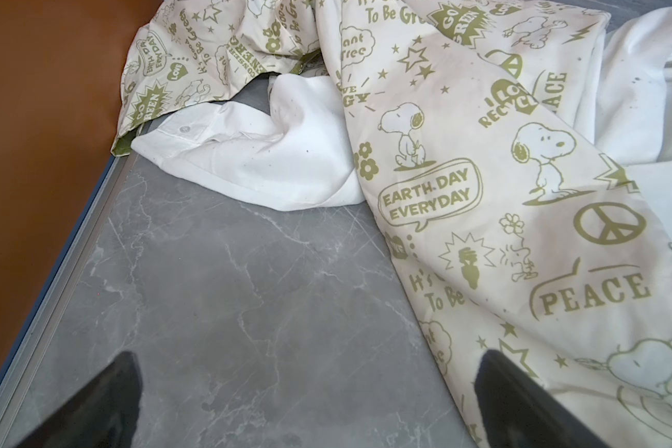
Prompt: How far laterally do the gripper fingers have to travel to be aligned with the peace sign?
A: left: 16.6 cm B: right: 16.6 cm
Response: B

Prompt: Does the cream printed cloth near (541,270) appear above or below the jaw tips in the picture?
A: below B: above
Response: B

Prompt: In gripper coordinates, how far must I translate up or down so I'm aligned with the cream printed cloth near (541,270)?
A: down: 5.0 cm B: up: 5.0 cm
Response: A

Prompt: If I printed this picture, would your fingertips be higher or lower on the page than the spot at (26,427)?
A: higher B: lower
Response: A

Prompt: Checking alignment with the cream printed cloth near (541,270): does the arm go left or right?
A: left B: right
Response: B

